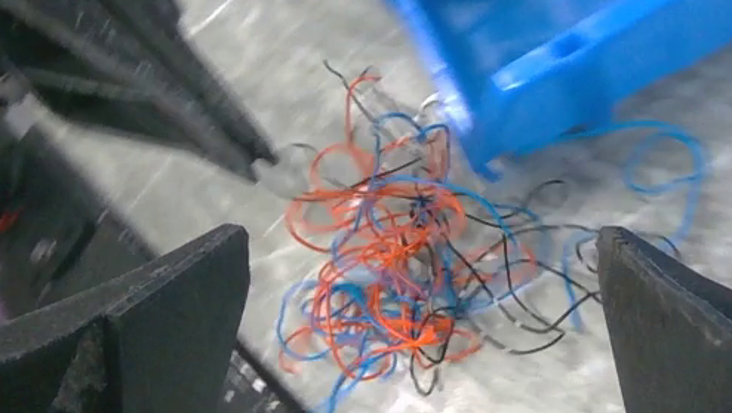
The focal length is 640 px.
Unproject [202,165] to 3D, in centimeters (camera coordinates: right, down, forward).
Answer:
(-11.0, -2.9, 45.2)

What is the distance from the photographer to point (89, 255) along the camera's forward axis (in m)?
0.478

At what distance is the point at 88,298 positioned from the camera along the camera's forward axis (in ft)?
0.343

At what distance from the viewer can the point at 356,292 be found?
0.383 m

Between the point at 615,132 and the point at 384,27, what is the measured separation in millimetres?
162

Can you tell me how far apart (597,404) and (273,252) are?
0.690ft

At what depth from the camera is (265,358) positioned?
403mm

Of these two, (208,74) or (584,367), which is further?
(584,367)

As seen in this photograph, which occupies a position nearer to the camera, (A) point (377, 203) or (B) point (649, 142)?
(B) point (649, 142)

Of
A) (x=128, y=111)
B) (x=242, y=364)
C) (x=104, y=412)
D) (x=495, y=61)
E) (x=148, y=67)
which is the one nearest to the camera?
(x=104, y=412)

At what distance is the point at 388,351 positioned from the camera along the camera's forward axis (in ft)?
1.204

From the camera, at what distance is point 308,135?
0.416 meters

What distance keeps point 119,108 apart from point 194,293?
4.67 inches

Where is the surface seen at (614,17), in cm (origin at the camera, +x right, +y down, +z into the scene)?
(9.2, -7.1, 22.6)

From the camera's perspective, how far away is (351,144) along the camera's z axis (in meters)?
0.400

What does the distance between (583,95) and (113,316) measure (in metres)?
0.242

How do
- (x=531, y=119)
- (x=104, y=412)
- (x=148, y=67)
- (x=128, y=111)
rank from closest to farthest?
(x=104, y=412)
(x=148, y=67)
(x=128, y=111)
(x=531, y=119)

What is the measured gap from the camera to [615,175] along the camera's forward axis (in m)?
0.325

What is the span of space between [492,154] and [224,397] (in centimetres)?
22.7

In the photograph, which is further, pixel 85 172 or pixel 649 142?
pixel 85 172

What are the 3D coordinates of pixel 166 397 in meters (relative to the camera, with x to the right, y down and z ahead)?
(-0.032, 0.031, 0.112)

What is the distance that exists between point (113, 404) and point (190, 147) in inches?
4.88

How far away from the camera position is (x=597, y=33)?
22.8cm
